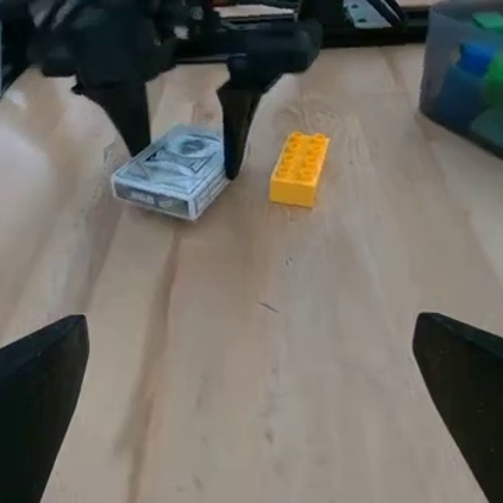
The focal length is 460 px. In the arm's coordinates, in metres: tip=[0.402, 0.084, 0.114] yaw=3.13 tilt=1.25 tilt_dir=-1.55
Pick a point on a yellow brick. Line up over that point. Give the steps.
Yellow brick: at (295, 173)
Spot straight below the gripper: below the picture
Offset right in the picture ≈ 0.044 m
Offset up in the picture ≈ 0.207 m
Picture right, in the arm's axes = (cos(yaw), sin(yaw)) = (cos(3.13), sin(3.13)) = (-1.000, 0.012)
Picture up, in the arm's axes = (-sin(yaw), cos(yaw)) = (-0.012, -1.000)
Move = offset right · picture right + offset up · picture up = 0.044 · (-1.000, 0.012) + 0.207 · (-0.012, -1.000) = (-0.046, -0.206) m
Goal = tip + move = (0.402, 0.084) + (-0.046, -0.206) = (0.356, -0.122) m
Length of the move = √((-0.046)² + (-0.206)²) = 0.211 m
Lined up before the move (within 0.02 m)? 0.211 ≥ 0.02, so no
